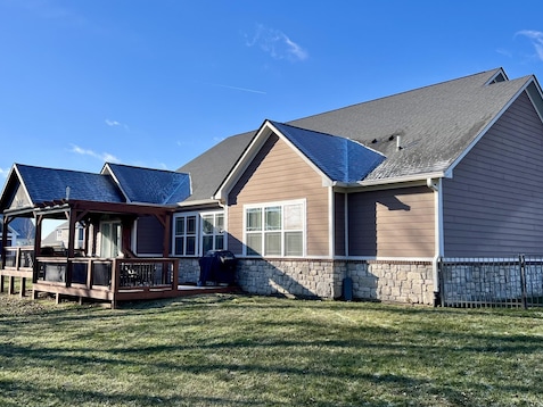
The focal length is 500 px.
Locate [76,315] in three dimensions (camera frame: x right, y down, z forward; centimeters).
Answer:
(-474, 273, 1190)

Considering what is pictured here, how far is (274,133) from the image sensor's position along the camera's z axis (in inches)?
583

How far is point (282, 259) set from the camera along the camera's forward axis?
14.4 meters

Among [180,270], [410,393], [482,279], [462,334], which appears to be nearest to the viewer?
[410,393]

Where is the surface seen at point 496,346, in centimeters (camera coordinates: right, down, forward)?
(325, 206, 738)

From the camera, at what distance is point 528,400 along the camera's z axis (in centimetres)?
529

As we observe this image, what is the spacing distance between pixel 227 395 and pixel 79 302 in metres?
9.90

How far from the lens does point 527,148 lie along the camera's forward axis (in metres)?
15.0

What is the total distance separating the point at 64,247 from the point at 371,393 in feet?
59.9

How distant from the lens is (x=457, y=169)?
12445mm

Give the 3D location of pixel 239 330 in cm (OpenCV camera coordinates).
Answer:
(-58, 229, 897)

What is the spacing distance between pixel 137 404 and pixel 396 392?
292 centimetres

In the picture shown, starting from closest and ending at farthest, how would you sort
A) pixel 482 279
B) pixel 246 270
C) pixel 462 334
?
pixel 462 334
pixel 482 279
pixel 246 270

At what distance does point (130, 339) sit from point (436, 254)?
7072 millimetres

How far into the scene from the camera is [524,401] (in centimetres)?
526

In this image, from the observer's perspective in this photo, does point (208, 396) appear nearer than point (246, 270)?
Yes

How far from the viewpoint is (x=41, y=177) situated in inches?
754

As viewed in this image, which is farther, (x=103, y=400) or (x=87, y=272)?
(x=87, y=272)

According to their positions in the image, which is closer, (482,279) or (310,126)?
(482,279)

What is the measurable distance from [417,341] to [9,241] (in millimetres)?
50533

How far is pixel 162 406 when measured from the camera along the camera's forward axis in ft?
18.0

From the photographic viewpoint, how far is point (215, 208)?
58.0 ft

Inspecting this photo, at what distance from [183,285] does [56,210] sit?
486 centimetres
